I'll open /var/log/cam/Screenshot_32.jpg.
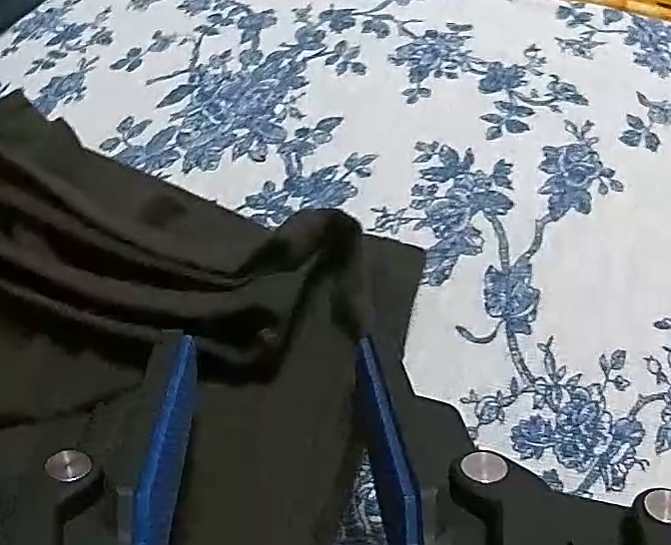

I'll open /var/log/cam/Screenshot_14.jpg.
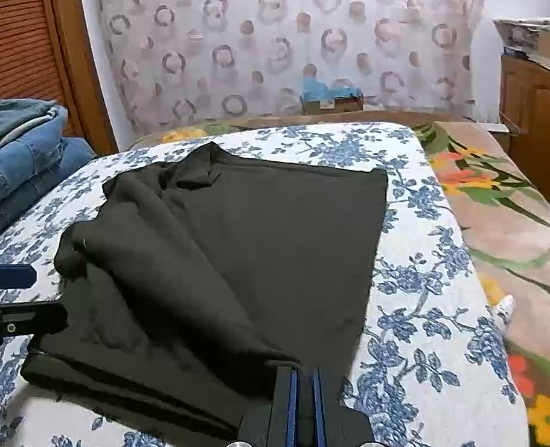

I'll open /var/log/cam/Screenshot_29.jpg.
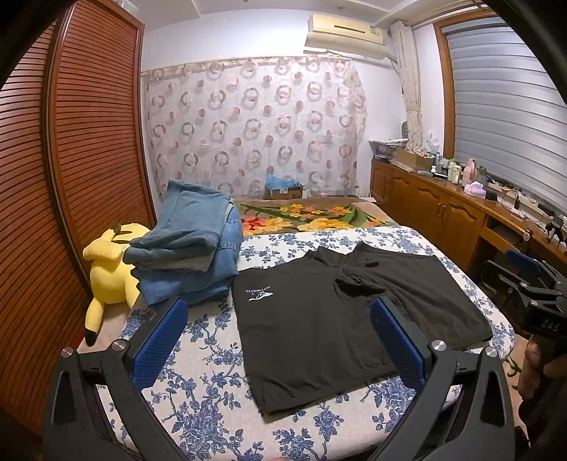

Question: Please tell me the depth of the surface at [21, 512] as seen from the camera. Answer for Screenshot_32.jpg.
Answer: The camera is separated from the surface at [21, 512] by 7.3 cm.

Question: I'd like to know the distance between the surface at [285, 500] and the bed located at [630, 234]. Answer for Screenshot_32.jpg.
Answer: From the surface at [285, 500] to the bed located at [630, 234] it is 13.4 cm.

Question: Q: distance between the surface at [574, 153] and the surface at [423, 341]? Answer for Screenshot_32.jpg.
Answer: Going straight from the surface at [574, 153] to the surface at [423, 341] covers 9.5 cm.

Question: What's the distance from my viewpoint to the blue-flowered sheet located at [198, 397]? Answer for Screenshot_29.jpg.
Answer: The depth of the blue-flowered sheet located at [198, 397] is 19.0 cm.

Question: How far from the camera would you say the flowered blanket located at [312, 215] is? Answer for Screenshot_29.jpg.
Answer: The distance between the lens and the flowered blanket located at [312, 215] is 134.0 cm.

